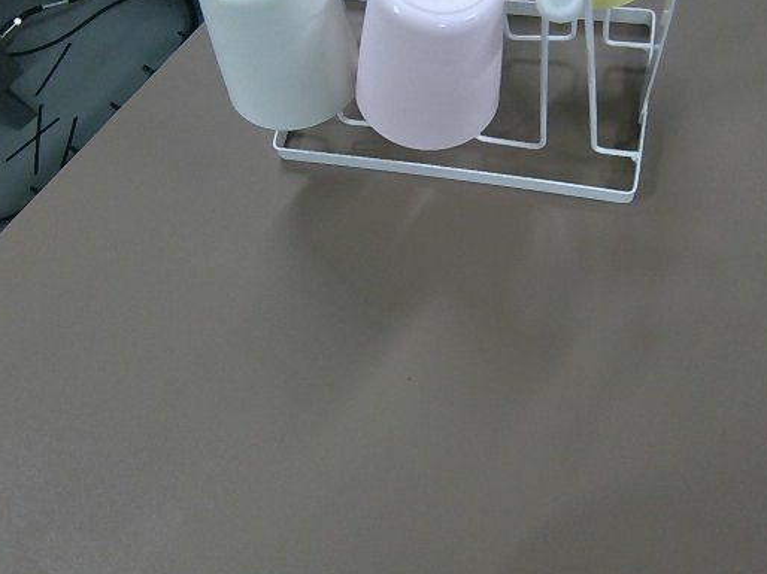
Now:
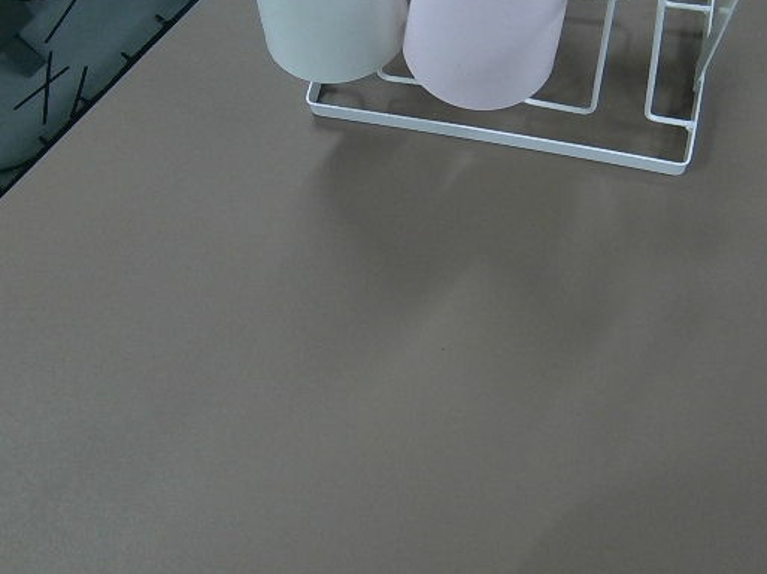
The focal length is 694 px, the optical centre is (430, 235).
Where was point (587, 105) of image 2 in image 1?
[537, 140]
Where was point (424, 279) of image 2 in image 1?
[389, 312]
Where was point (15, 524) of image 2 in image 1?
[0, 566]
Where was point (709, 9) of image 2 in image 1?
[649, 46]
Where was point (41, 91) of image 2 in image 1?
[31, 143]
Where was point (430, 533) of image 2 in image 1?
[400, 558]
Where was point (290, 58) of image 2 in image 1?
[252, 110]
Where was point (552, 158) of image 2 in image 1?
[508, 192]
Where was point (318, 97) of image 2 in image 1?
[285, 142]
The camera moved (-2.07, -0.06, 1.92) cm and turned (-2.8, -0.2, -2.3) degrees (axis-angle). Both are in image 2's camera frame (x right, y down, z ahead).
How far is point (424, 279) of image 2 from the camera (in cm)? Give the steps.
In image 1: (389, 312)
Lens distortion: small
Corrected for the turn = (389, 312) rotated by (2.8, 0.2, 2.3) degrees = (389, 276)
Parallax in x = 389 - 424 = -35 px
Pixels from centre = 389 - 430 = -41 px
Depth = (focal length * move right - pixels from centre * move ahead) / parallax = (694 * (-2.07) - (-41) * 1.92) / (-35) = (-1436.58 - (-78.72)) / (-35) = -1357.86 / (-35) = 38.8 cm
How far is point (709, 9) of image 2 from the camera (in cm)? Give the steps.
In image 1: (649, 46)
Lens distortion: small
Corrected for the turn = (649, 46) rotated by (2.8, 0.2, 2.3) degrees = (663, 18)
Parallax in x = 663 - 709 = -46 px
Pixels from centre = 663 - 430 = 233 px
Depth = (focal length * move right - pixels from centre * move ahead) / parallax = (694 * (-2.07) - 233 * 1.92) / (-46) = (-1436.58 - 447.36) / (-46) = -1883.94 / (-46) = 41.0 cm
